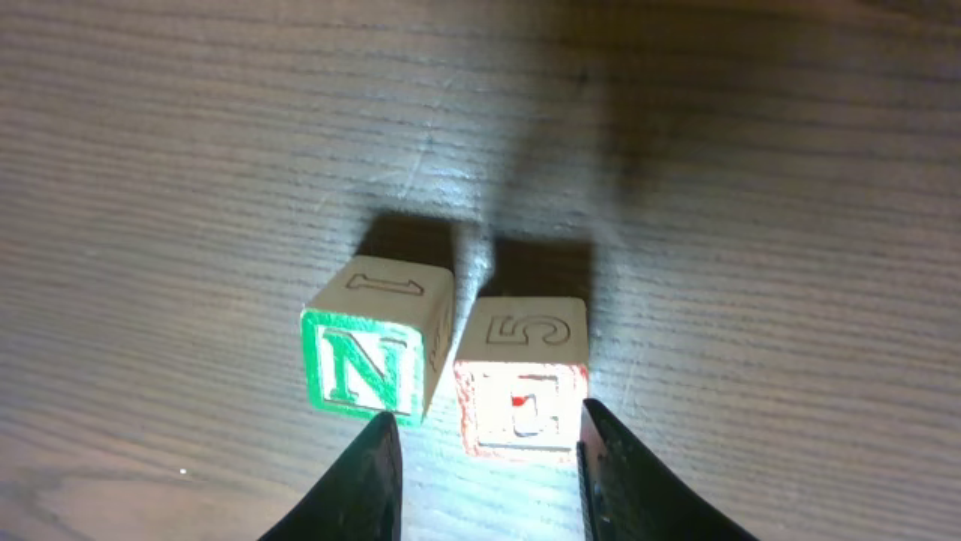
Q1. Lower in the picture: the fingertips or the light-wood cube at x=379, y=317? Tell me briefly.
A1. The fingertips are lower in the picture.

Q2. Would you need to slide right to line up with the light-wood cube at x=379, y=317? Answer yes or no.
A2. No

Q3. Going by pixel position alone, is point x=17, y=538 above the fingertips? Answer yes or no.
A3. No.

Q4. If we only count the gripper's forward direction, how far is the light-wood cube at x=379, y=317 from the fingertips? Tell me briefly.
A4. The axial distance from the jaws to the light-wood cube at x=379, y=317 is 0.02m.

